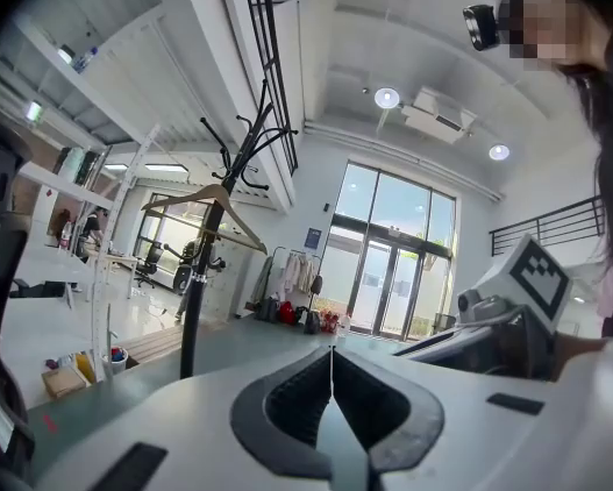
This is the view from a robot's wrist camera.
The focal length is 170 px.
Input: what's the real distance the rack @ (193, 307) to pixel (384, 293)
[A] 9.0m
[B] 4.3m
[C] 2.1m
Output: [B] 4.3m
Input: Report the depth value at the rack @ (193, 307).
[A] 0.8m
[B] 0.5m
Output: [B] 0.5m
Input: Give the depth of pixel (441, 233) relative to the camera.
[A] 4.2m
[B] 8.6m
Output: [A] 4.2m
